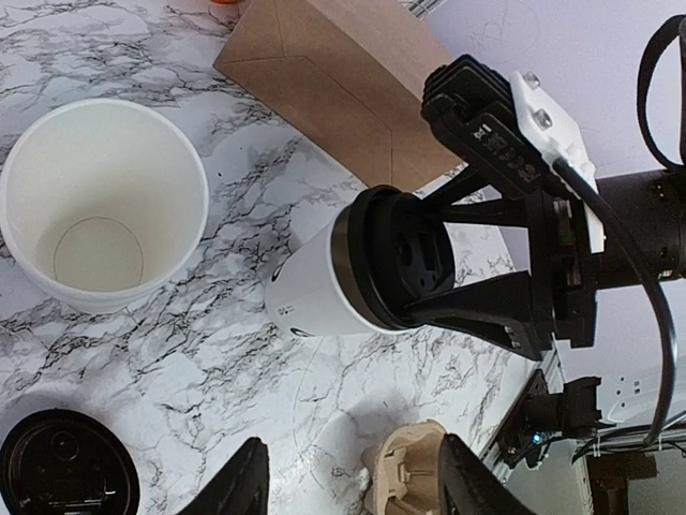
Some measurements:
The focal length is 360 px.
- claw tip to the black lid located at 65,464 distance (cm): 20
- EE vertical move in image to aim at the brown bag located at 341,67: up
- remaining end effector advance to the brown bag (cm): 28
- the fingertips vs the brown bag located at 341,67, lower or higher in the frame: lower
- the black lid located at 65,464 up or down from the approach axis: down
